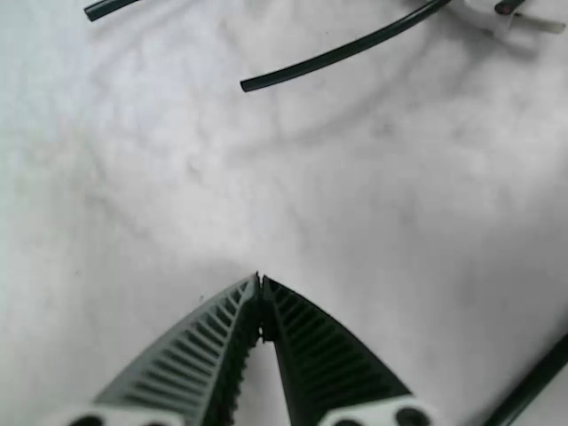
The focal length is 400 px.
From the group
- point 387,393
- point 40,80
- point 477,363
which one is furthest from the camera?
point 40,80

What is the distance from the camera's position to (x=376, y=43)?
12.6 centimetres

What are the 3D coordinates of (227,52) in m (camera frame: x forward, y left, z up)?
(0.135, 0.016, 0.052)

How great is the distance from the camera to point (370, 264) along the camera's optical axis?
0.404 feet

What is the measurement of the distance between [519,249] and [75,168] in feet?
0.476

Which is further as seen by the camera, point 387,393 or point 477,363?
point 477,363

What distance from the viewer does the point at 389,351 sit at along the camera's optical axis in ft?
0.396

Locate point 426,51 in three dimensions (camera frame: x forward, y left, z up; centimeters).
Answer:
(12.4, -4.6, 4.8)

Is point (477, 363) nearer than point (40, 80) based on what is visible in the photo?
Yes

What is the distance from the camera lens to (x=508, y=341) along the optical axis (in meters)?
0.116

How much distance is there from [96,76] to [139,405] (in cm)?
11.1

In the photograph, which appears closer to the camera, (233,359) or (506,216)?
(233,359)

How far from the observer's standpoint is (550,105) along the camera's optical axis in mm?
118

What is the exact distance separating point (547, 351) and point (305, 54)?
11.4 centimetres

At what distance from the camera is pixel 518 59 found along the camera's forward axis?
0.120 meters

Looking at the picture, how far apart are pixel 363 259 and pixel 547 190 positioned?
0.056 meters

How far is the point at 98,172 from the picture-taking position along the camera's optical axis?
0.461 ft

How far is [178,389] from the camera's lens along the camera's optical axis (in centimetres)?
8.6

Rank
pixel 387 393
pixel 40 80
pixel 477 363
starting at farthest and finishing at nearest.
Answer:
pixel 40 80 > pixel 477 363 > pixel 387 393

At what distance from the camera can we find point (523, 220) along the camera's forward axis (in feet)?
0.386

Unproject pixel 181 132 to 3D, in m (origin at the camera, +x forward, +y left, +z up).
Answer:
(0.136, 0.032, 0.026)

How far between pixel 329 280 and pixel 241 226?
1.28 inches
